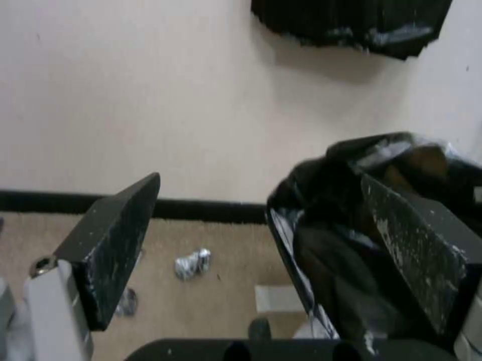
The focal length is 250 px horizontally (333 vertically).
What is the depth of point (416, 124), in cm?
58.8
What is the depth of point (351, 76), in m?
0.53
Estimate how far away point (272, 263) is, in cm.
64.6
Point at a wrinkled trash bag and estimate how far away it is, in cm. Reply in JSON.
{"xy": [392, 28], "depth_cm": 41.2}
